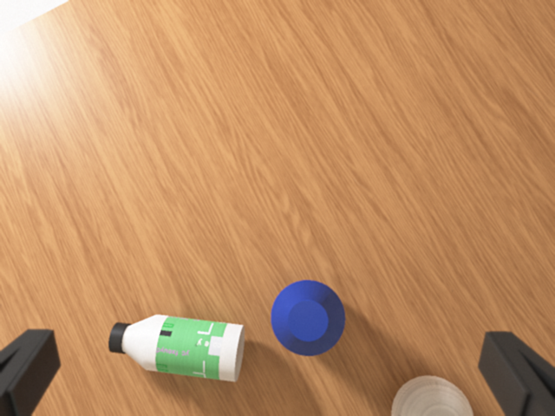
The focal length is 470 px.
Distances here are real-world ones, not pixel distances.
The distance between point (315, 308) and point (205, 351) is 14.5 centimetres.
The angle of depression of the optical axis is 79 deg.
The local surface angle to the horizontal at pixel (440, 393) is 48 deg.
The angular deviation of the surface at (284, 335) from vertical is 32 deg.
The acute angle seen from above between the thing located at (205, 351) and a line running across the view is 7 deg.
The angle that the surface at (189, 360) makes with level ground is 19 deg.
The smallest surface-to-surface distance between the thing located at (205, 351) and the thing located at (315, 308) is 3.4 centimetres.
